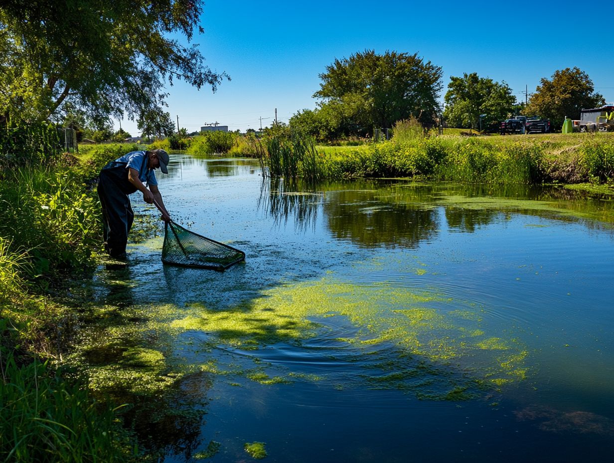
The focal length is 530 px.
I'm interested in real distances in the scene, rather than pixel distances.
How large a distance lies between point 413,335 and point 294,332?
1.00 m

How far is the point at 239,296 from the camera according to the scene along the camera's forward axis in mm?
5555

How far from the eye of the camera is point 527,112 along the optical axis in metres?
51.1

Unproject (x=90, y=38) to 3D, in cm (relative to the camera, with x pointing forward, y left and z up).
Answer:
(896, 362, 323)

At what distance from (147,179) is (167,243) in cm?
86

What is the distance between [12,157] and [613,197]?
1324 cm

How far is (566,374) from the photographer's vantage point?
146 inches

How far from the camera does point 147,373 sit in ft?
12.1

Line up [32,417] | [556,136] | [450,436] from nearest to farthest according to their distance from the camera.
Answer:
[32,417]
[450,436]
[556,136]

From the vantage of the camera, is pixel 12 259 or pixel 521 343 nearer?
pixel 521 343

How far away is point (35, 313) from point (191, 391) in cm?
193

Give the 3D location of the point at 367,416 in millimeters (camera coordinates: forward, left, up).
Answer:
(3201, -362, -1105)

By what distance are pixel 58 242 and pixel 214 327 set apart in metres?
2.89

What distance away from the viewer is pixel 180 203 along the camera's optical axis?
14039mm

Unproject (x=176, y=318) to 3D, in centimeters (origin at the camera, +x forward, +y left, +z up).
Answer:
(487, 119, -79)

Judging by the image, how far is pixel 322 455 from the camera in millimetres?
2816

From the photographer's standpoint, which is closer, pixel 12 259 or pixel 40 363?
pixel 40 363

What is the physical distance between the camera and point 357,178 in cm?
2036

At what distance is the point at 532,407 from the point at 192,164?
1308 inches

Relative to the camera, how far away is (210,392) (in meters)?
3.44

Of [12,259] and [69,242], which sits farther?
[69,242]

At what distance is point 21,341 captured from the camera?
3.80 metres

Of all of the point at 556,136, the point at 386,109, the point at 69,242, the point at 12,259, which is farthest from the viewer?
the point at 386,109
